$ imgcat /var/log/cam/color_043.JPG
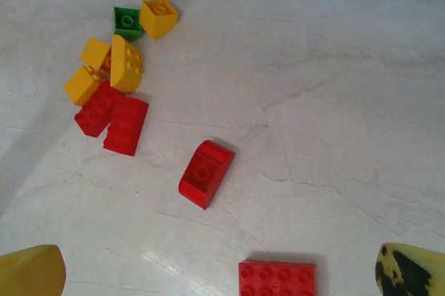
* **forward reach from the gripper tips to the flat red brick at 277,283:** 11.5 cm
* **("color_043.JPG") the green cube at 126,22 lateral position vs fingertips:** left: 10.9 cm
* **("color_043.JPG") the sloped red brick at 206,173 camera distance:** 30.1 cm
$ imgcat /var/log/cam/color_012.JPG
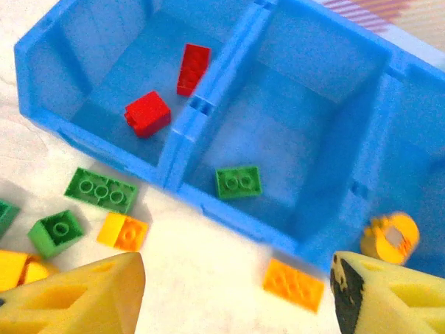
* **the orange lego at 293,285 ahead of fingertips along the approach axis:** 14.4 cm
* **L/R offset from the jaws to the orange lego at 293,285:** right: 6.2 cm
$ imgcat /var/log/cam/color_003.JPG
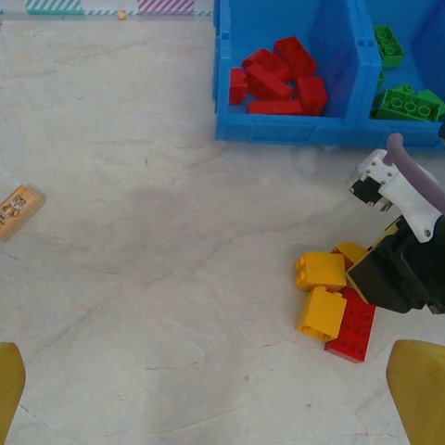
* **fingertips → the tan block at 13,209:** 36.1 cm
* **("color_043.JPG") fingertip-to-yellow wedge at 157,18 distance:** 31.6 cm
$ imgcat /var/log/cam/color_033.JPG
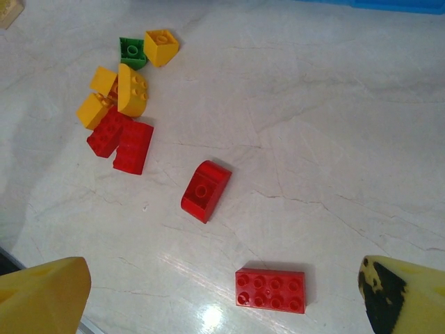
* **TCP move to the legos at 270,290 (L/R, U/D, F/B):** right: 4.5 cm, down: 14.0 cm and forward: 10.8 cm
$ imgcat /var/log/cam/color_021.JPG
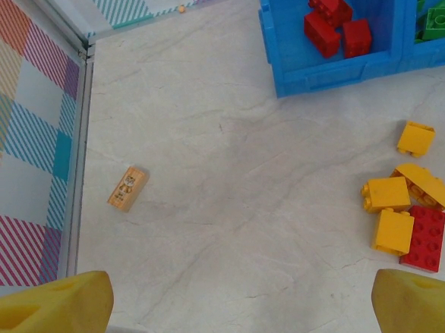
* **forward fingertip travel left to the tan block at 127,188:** 29.4 cm
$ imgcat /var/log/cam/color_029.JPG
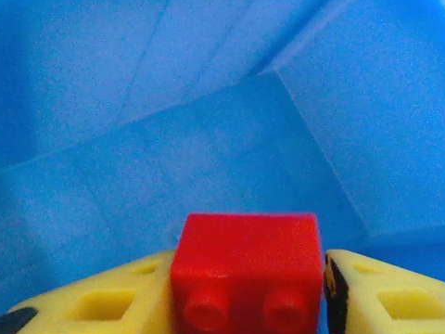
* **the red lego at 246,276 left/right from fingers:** left: 0.2 cm
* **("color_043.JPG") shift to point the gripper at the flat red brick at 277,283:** right: 5.0 cm and down: 14.8 cm
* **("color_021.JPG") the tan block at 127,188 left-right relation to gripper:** left
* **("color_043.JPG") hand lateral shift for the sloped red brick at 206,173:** left: 1.0 cm
